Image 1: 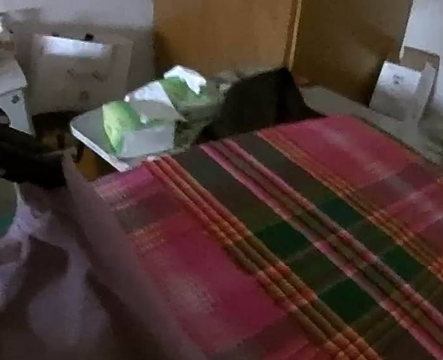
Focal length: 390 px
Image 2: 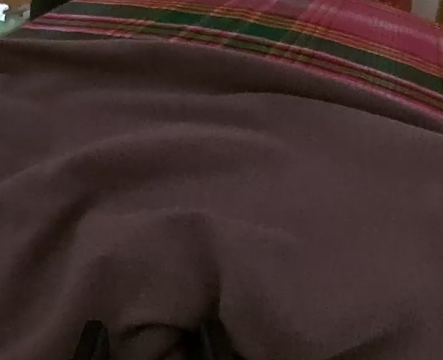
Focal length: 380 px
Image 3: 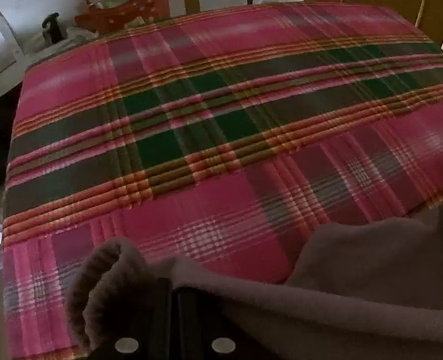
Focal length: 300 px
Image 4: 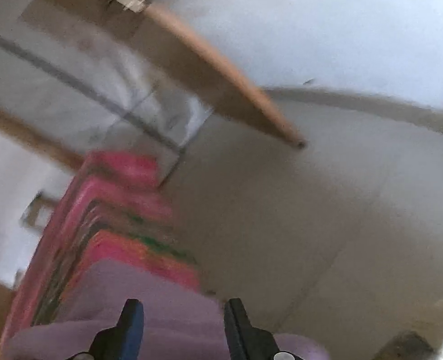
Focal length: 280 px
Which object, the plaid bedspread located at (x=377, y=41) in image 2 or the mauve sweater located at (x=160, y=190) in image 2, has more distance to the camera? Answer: The plaid bedspread, by depth.
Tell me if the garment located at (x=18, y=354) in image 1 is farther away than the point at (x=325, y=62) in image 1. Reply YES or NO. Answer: NO
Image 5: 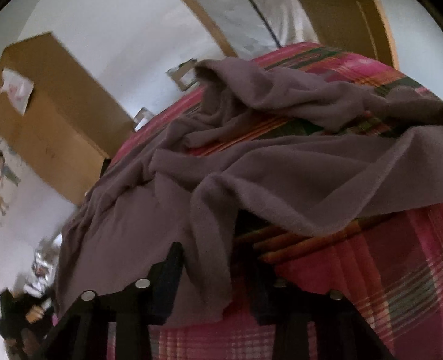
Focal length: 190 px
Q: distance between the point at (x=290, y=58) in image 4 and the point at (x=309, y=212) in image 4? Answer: They're about 0.659 m apart.
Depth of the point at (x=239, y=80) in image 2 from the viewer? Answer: Somewhere near 0.210 m.
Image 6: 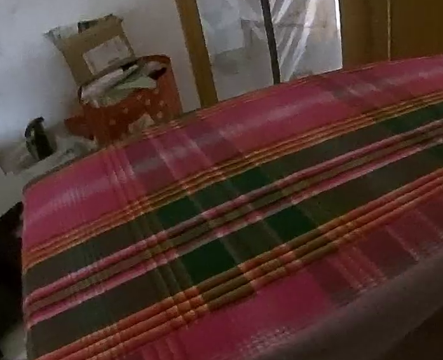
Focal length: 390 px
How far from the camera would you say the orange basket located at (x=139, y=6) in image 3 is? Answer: Somewhere near 0.874 m.
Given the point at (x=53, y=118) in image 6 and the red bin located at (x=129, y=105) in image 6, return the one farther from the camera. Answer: The point at (x=53, y=118) in image 6, it's more distant.
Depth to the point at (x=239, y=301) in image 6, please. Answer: Its depth is about 0.271 m.
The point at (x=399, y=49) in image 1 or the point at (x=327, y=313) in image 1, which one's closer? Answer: That would be the point at (x=327, y=313) in image 1.
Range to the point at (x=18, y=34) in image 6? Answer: Roughly 1.094 m from the viewpoint.
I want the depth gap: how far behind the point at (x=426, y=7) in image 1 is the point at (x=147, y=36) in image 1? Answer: My estimate is 0.471 m.
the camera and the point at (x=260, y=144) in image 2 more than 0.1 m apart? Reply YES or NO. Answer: YES
